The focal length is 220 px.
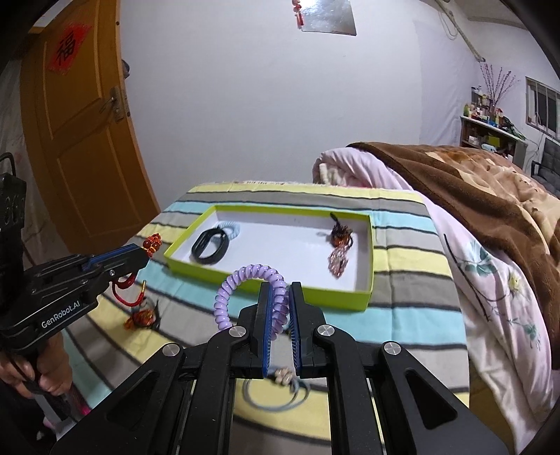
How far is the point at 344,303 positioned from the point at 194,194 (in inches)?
18.48

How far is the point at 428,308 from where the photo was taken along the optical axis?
19.2 cm

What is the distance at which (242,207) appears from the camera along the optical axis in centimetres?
37.5

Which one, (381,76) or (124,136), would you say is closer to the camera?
(124,136)

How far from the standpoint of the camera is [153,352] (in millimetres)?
191

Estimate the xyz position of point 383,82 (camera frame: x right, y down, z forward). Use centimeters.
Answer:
(75.3, -109.2, 111.4)

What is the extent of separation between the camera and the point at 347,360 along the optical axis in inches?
2.40

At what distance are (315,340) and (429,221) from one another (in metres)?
0.368

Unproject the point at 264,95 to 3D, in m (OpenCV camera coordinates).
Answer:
(-0.082, -0.843, 1.102)

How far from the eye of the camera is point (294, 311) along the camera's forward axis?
0.094 m

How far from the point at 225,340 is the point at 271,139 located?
4.486 feet

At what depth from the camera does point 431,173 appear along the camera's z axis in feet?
1.646

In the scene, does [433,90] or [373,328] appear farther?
[433,90]

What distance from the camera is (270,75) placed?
102.7cm

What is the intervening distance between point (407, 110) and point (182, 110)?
5.324ft

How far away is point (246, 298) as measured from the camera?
0.822 ft

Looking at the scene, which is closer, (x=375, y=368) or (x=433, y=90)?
(x=375, y=368)
